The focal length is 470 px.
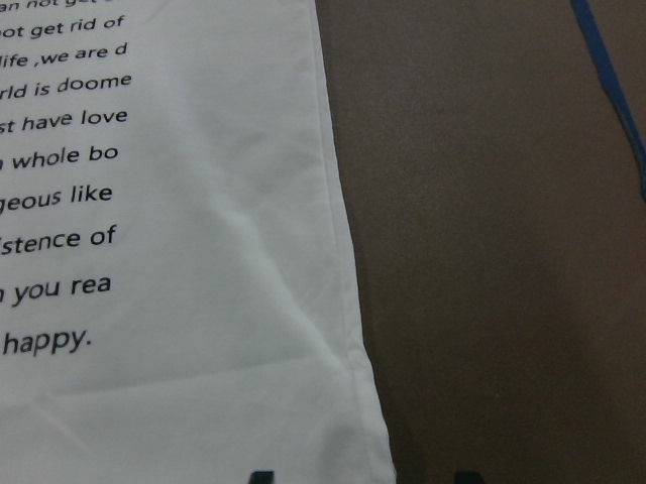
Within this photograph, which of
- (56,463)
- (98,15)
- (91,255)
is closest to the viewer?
(56,463)

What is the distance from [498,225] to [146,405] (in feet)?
0.539

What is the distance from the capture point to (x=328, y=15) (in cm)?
26.5

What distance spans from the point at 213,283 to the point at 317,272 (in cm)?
4.4

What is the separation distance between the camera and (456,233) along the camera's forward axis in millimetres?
208

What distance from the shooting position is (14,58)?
9.94 inches

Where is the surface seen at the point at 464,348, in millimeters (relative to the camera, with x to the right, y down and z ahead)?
(56, 43, 187)

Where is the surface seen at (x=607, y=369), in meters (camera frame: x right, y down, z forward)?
(0.111, 0.051, 0.183)

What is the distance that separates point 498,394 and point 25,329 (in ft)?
0.627

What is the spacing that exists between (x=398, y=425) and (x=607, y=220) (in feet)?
0.430

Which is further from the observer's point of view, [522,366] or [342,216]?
[342,216]

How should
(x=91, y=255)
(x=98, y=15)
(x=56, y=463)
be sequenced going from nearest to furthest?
(x=56, y=463), (x=91, y=255), (x=98, y=15)

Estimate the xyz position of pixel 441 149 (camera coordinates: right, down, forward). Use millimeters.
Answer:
(57, -44, 226)

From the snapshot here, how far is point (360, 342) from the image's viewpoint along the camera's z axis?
7.32 inches

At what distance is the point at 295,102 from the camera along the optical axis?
0.237 m

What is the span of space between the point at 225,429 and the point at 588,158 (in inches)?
7.97

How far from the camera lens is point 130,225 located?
8.26 inches

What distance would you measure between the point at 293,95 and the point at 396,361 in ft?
0.463

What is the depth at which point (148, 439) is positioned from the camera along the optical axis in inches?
6.79

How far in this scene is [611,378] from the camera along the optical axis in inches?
7.14

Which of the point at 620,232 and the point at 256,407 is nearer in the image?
the point at 256,407

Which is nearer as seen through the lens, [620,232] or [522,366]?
[522,366]

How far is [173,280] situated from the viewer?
198mm
